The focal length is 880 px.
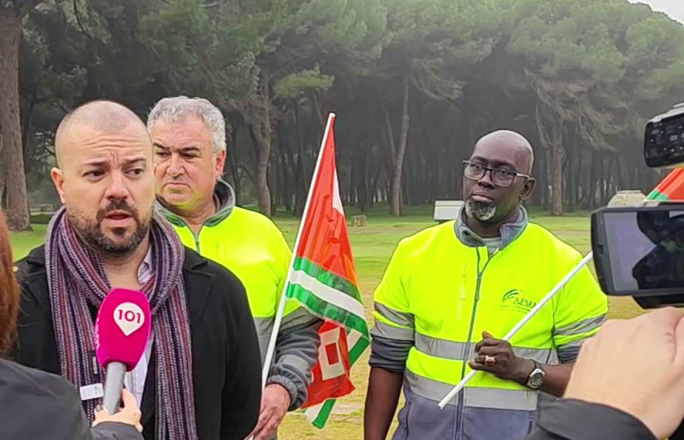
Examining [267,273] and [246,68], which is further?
[246,68]

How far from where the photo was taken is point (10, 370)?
1472mm

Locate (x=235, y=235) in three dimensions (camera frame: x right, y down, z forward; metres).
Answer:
(-0.42, 0.06, 3.48)

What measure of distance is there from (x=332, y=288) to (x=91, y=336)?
5.25 feet

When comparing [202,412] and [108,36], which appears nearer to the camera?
[202,412]

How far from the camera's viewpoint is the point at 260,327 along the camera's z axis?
3434 mm

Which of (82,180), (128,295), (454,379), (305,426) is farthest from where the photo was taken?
(305,426)

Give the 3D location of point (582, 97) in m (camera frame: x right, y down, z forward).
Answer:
(11.95, -6.07, 43.56)

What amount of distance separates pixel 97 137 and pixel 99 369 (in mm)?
679

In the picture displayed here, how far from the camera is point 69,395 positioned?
5.01 feet

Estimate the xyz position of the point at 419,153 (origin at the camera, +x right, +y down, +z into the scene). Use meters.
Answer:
(5.00, -4.25, 56.25)

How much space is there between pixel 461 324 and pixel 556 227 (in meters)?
27.8

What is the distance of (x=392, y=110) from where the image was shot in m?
46.5

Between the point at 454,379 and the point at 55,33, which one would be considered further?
the point at 55,33

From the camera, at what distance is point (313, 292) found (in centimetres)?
366

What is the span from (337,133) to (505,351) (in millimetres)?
46446

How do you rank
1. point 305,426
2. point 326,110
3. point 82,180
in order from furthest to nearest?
point 326,110, point 305,426, point 82,180

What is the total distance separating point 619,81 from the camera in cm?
4391

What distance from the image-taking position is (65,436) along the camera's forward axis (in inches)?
57.0

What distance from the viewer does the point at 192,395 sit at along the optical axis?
99.7 inches

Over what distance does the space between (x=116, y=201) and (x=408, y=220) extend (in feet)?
124

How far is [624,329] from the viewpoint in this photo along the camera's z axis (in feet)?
3.30

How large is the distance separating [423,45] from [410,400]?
1555 inches
